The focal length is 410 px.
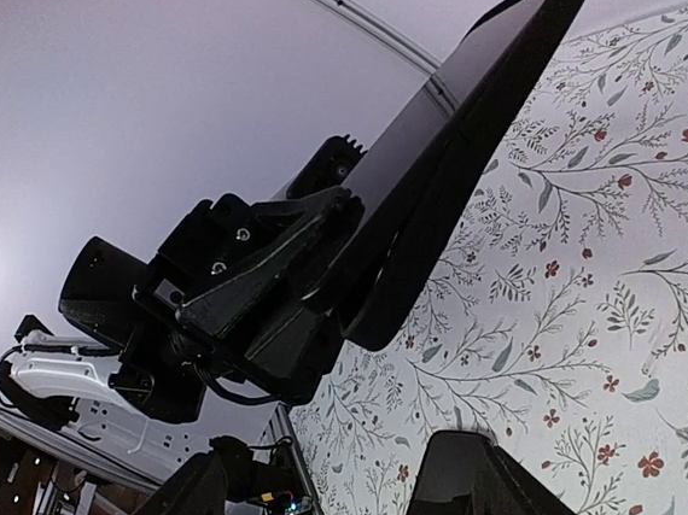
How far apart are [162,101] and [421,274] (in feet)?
2.227

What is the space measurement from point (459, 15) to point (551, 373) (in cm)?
55.3

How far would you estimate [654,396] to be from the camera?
20.2 centimetres

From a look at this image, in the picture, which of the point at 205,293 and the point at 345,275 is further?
the point at 205,293

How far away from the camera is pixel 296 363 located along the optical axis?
168 mm

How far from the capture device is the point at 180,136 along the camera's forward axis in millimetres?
652

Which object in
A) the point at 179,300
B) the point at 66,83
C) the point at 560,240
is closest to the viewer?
the point at 179,300

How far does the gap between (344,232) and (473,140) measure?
49 mm

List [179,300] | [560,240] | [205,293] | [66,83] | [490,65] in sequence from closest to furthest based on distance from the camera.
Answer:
[490,65] < [205,293] < [179,300] < [560,240] < [66,83]

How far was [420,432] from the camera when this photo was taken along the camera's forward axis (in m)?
0.392

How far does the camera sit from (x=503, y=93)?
0.102 m

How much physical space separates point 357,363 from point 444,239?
19.60 inches

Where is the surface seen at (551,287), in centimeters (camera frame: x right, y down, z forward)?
(18.2, 2.6, 33.1)

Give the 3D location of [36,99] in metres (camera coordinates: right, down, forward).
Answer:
(-0.547, -0.285, 0.556)

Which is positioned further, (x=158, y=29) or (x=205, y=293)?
(x=158, y=29)

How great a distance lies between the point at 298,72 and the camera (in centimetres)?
69.5

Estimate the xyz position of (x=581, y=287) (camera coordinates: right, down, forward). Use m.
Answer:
(0.196, 0.024, 0.301)

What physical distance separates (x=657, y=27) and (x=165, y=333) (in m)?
0.550

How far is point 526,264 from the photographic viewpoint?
37.3cm

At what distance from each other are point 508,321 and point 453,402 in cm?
9.4

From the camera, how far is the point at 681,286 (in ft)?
0.708

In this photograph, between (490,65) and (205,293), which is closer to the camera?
(490,65)

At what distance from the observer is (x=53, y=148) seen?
0.583 m
